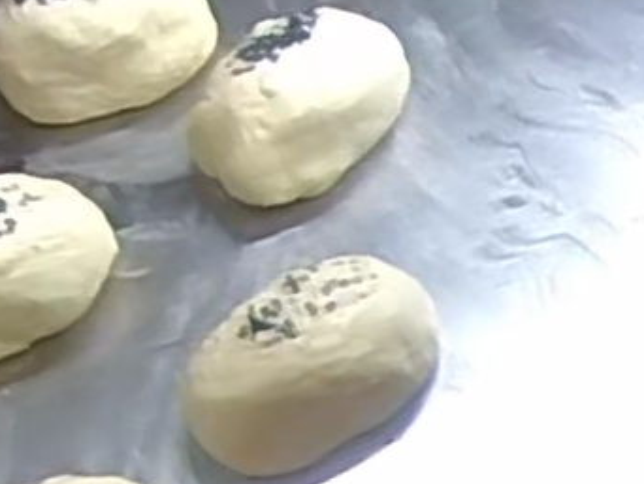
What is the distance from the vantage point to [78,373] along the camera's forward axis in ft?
1.691

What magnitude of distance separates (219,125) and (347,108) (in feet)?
0.160

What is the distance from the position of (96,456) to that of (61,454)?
1.3 centimetres

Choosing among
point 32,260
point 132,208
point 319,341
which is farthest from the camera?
point 132,208

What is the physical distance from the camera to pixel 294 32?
53.5 cm

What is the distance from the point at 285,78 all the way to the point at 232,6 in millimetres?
99

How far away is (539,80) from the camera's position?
22.06 inches

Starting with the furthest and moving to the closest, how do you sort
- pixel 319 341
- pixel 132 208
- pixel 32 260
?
pixel 132 208, pixel 32 260, pixel 319 341

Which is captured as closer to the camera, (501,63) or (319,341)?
(319,341)

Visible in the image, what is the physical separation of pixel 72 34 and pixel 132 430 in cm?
16.0

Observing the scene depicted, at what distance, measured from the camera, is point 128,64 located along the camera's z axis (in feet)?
1.858

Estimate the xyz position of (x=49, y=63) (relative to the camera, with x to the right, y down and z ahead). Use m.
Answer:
(-0.106, -0.069, 0.561)

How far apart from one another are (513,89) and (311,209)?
97 mm

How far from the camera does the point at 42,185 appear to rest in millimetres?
520

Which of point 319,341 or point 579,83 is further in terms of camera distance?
point 579,83

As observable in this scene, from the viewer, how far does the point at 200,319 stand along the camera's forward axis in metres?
0.517

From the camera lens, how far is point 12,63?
56.8 centimetres

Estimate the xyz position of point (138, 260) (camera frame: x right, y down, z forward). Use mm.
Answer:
(-69, 7, 538)

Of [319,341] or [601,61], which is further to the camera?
[601,61]

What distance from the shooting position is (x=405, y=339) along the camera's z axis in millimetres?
459

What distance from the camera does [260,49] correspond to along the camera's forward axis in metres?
0.530

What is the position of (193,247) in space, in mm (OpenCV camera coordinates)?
(-49, 2, 538)

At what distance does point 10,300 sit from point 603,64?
0.251 meters
